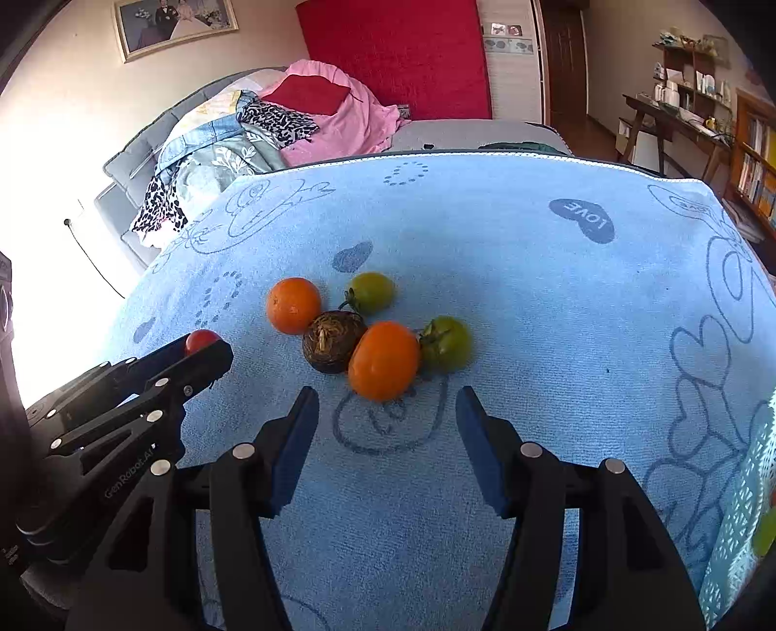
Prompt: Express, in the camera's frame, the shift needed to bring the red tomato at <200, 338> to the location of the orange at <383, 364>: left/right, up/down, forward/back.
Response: right: 105 mm / down: 11 mm / back: 4 mm

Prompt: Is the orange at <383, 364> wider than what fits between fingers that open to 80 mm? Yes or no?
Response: no

